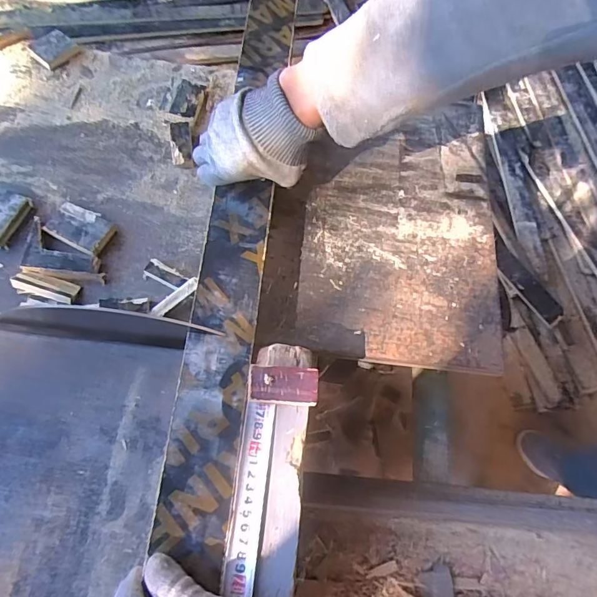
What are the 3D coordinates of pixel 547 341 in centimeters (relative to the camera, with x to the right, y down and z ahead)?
(70.4, 12.1, 127.0)

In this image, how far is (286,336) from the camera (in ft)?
1.574

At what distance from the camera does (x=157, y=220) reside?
1.697 feet

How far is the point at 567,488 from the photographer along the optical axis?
3.670 ft

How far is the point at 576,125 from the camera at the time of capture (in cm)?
164.3

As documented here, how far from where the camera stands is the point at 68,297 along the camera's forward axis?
0.461 m

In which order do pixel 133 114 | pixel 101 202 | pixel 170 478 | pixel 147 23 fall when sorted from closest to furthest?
1. pixel 170 478
2. pixel 101 202
3. pixel 133 114
4. pixel 147 23

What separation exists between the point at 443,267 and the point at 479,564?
323 millimetres

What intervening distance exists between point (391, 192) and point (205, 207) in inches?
9.22

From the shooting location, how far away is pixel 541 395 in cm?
121.3

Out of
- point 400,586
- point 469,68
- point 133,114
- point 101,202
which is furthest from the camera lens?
point 133,114

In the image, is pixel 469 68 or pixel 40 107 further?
pixel 40 107

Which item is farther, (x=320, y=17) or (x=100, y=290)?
(x=320, y=17)

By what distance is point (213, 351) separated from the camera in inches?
16.40

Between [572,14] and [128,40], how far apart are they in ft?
4.894

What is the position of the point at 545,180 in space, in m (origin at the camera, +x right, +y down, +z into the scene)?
(0.837, -0.401, 1.521)

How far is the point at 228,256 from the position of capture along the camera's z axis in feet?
1.491

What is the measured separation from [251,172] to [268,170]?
0.017 metres

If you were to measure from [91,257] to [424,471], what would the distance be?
461mm

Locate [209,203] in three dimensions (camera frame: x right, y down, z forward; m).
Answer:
(-0.106, -0.112, 0.533)

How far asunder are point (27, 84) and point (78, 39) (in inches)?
39.88

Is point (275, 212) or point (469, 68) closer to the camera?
point (469, 68)

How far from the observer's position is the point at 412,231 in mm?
552
